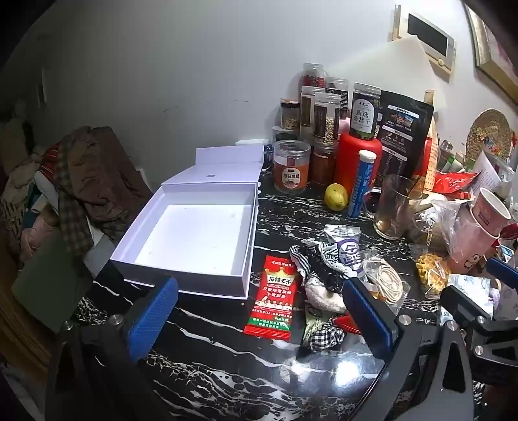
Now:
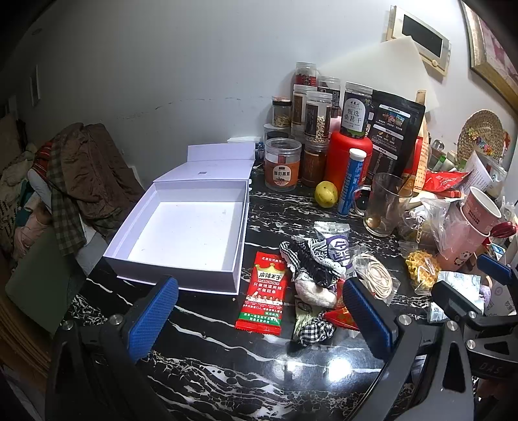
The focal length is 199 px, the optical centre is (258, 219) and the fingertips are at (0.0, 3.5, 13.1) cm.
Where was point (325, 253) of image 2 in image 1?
[336, 257]
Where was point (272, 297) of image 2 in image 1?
[282, 302]
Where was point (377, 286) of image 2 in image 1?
[388, 291]
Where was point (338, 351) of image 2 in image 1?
[347, 356]
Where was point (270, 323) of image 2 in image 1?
[279, 328]
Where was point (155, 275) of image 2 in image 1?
[163, 279]
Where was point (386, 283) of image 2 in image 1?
[397, 287]
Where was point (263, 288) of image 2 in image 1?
[272, 293]
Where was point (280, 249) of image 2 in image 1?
[290, 253]
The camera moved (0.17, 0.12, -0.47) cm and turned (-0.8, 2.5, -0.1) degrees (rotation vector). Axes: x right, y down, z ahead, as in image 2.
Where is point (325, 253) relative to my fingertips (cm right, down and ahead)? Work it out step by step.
In image 1: (336, 257)
Lens distortion: small
Without the rotation = (336, 257) rotated by (0.8, -2.5, 0.1) degrees = (326, 254)
Shift in x = 326 − 325 = 1 px, too small to triangulate
Depth ≈ 26.0 cm
Right of the camera ≈ 9.3 cm
Down from the camera ≈ 4.6 cm
Offset = (right, down, depth) − fingertips = (9.3, 4.6, 26.0) − (0.0, 3.5, 13.1) = (9.3, 1.1, 12.9) cm
Is that point where the fingertips would close? no
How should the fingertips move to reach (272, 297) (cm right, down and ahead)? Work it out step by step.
In image 1: (282, 302)
Lens distortion: small
Without the rotation = (282, 302) rotated by (0.8, -2.5, 0.1) degrees = (273, 298)
Shift in x = 273 − 272 = 1 px, too small to triangulate
Depth ≈ 26.0 cm
Right of the camera ≈ 2.0 cm
Down from the camera ≈ 10.8 cm
Offset = (right, down, depth) − fingertips = (2.0, 10.8, 26.0) − (0.0, 3.5, 13.1) = (2.0, 7.3, 12.9) cm
Is that point where the fingertips would close? no
